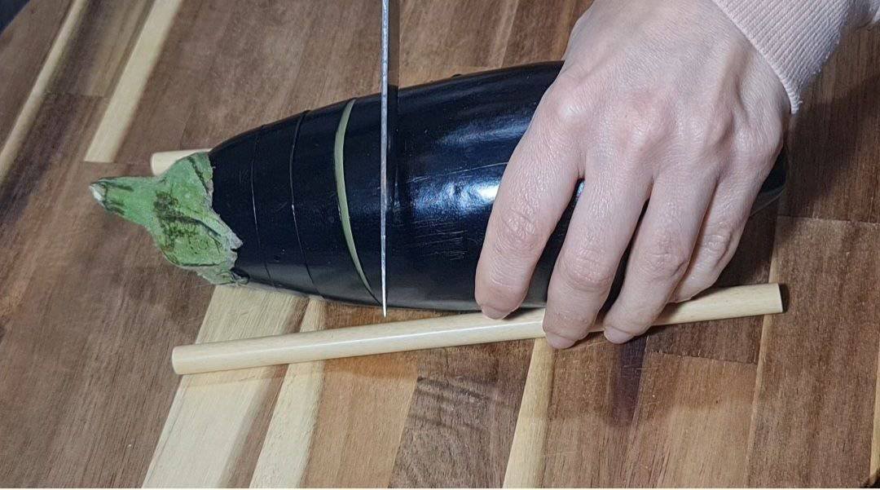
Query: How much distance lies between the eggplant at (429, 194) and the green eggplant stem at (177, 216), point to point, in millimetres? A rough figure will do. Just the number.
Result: 102
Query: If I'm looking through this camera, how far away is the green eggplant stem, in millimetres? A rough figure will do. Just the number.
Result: 548
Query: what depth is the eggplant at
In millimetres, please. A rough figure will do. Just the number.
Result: 509
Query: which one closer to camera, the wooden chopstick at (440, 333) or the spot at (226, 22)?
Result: wooden chopstick at (440, 333)
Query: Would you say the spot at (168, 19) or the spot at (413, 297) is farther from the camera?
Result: spot at (168, 19)
